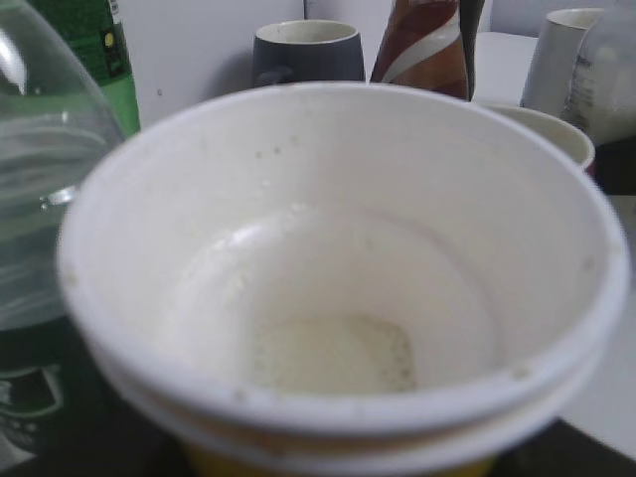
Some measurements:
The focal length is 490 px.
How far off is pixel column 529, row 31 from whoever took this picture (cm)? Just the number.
69.2
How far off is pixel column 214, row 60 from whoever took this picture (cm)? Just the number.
39.1
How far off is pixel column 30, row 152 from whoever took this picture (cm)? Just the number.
11.3
